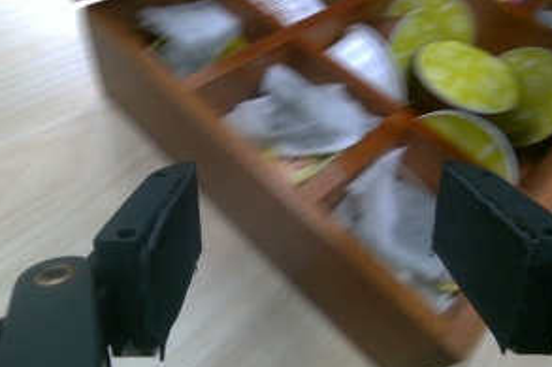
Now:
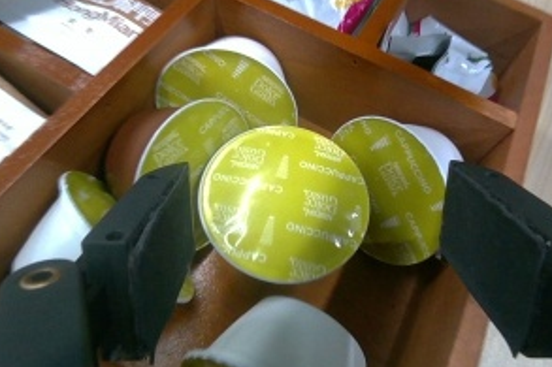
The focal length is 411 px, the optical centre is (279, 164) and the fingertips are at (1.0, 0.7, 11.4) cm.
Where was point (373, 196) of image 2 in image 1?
[520, 91]
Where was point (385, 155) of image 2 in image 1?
[530, 70]
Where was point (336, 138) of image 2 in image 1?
[499, 57]
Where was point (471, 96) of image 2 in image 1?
out of view
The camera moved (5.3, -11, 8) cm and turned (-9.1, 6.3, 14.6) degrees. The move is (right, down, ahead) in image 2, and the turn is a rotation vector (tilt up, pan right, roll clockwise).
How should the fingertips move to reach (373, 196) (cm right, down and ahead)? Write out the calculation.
Same point in image 1: (520, 91)
Lens distortion: small
With the camera's turn undone = (520, 91) rotated by (9.1, -6.3, -14.6) degrees = (440, -26)
Parallax in y = -26 - 196 = -222 px
Pixels from centre = -26 - 164 = -190 px
Depth = (focal length · move down - pixels from centre · move ahead) / parallax = (411 · (-11) - (-190) · 8) / (-222) = (-4521 - (-1520)) / (-222) = -3001 / (-222) = 13.5 cm
Right of the camera = (x - centre x) · depth / focal length = (373 - 279) · 13.5 / 411 = 3.1 cm
Down from the camera = (y - centre y) · depth / focal length = (196 - 164) · 13.5 / 411 = 1.1 cm
Offset = (right, down, depth) - fingertips = (3.1, 1.1, 13.5) - (1.0, 0.7, 11.4) = (2.1, 0.4, 2.1) cm
Is that point where the fingertips would close? no
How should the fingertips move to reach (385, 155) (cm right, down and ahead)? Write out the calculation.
Same point in image 1: (530, 70)
Lens distortion: small
With the camera's turn undone = (530, 70) rotated by (9.1, -6.3, -14.6) degrees = (446, -50)
Parallax in y = -50 - 155 = -205 px
Pixels from centre = -50 - 164 = -214 px
Depth = (focal length · move down - pixels from centre · move ahead) / parallax = (411 · (-11) - (-214) · 8) / (-205) = (-4521 - (-1712)) / (-205) = -2809 / (-205) = 13.7 cm
Right of the camera = (x - centre x) · depth / focal length = (385 - 279) · 13.7 / 411 = 3.5 cm
Down from the camera = (y - centre y) · depth / focal length = (155 - 164) · 13.7 / 411 = -0.3 cm
Offset = (right, down, depth) - fingertips = (3.5, -0.3, 13.7) - (1.0, 0.7, 11.4) = (2.5, -1.0, 2.3) cm
Is that point where the fingertips would close? no
